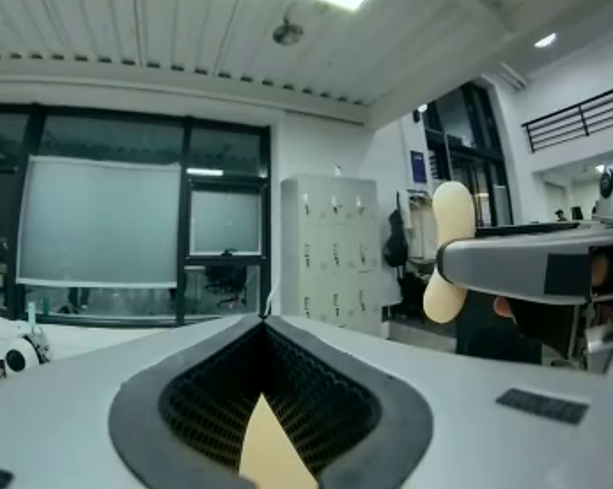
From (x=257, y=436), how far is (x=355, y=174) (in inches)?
109.84

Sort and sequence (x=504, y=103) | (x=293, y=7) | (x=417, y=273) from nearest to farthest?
(x=293, y=7), (x=417, y=273), (x=504, y=103)

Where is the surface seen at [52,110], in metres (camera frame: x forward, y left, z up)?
(1.715, 2.534, 1.242)

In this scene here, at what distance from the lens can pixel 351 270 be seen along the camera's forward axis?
2414mm

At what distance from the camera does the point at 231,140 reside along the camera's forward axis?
8.767ft

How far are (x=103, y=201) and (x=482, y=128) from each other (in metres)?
7.04

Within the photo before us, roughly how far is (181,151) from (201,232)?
87.4cm

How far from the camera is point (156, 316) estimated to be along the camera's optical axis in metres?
2.37

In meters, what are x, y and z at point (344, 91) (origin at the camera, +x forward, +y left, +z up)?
(2.632, -0.467, 1.651)

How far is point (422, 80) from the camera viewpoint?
227.3 cm

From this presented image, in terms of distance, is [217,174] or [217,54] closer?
[217,54]

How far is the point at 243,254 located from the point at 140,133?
1651mm

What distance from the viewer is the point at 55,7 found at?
874 mm

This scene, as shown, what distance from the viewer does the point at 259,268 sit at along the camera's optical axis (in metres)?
2.83

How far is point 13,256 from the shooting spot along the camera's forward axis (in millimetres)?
1598

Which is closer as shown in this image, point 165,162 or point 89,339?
point 89,339

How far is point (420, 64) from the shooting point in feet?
7.02
